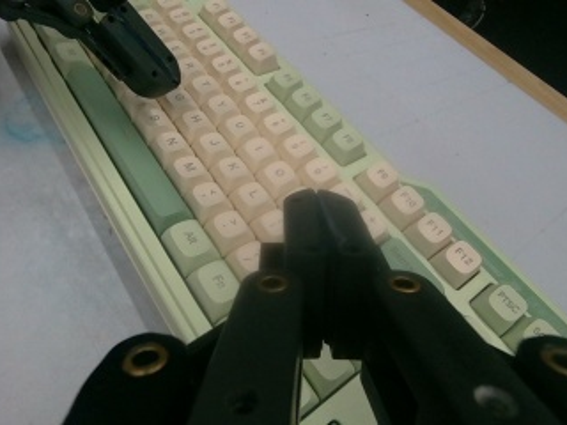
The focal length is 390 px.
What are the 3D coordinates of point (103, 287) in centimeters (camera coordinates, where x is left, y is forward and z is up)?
(8.1, 17.3, -3.4)

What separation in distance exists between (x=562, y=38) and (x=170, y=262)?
1785 mm

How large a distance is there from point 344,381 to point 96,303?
0.110 m

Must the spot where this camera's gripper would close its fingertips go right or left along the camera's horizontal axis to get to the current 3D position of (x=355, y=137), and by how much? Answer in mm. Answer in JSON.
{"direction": "right", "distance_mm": 31}

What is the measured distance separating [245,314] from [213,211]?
0.114 m

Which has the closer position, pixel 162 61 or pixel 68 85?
pixel 162 61

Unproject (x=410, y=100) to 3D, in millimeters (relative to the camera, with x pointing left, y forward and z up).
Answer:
(-106, 321, 94)

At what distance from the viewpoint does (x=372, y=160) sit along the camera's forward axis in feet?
0.714

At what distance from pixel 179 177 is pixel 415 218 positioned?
0.117m

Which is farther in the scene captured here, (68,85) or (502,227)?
(502,227)

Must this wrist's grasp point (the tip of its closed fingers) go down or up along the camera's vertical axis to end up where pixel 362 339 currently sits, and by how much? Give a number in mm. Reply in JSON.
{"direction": "down", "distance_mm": 20}

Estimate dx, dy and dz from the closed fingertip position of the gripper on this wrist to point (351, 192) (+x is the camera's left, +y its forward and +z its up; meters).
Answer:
(-0.025, 0.080, 0.017)

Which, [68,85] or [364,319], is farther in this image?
[68,85]

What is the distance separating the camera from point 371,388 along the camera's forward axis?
0.075 meters

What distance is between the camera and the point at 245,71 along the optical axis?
24.5 cm

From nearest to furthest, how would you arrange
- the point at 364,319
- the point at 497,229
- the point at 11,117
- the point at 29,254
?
the point at 364,319
the point at 29,254
the point at 11,117
the point at 497,229

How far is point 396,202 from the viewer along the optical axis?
19.3 cm

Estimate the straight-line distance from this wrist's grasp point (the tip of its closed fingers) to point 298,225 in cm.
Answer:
2.0

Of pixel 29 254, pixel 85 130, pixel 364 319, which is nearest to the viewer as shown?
pixel 364 319

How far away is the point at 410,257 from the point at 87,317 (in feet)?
0.473

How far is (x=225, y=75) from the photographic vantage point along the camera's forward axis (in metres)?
0.231

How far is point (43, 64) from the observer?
0.219 meters

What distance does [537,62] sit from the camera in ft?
4.936

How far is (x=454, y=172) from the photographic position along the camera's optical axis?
0.277 m

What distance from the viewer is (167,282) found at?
159mm

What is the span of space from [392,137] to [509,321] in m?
0.159

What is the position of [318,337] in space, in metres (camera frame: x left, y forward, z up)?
(-0.007, 0.082, -0.027)
